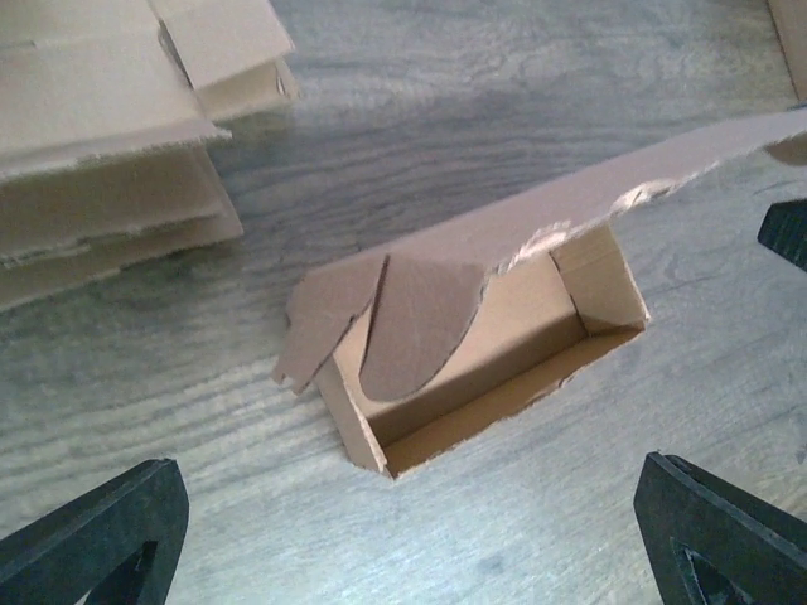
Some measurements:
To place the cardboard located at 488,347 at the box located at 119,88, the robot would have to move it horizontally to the left in the image.
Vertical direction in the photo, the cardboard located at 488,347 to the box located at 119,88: up.
